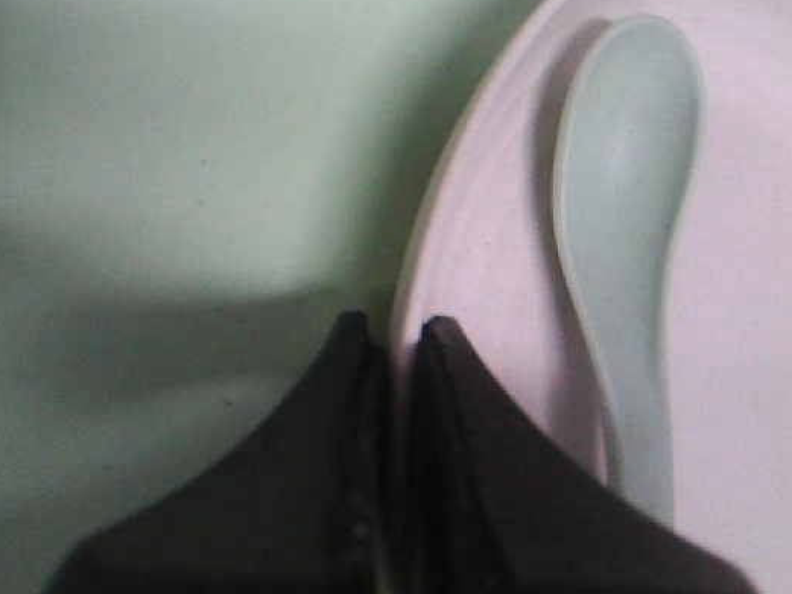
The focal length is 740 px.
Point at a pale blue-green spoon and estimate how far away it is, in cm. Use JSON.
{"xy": [628, 248], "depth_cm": 16.4}
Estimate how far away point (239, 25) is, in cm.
13.0
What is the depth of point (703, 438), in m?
0.18
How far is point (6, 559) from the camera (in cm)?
10.0
